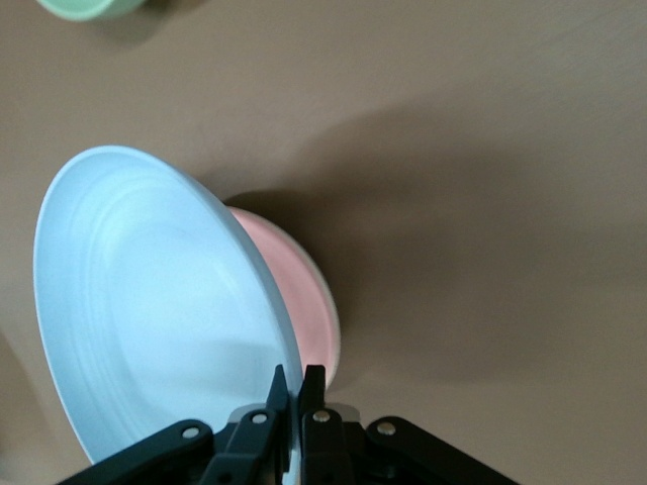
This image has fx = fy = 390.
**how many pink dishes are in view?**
just one

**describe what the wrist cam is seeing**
A black two-finger gripper is at the rim of a tilted light blue dish, with a pink dish behind it and part of a mint green item at the top edge, all over a plain beige surface.

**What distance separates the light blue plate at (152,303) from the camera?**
about 210 millimetres

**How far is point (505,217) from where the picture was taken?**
about 253 millimetres

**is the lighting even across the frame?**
No, it's uneven, with a big soft shadow on the right side and a brighter patch on the blue dish.

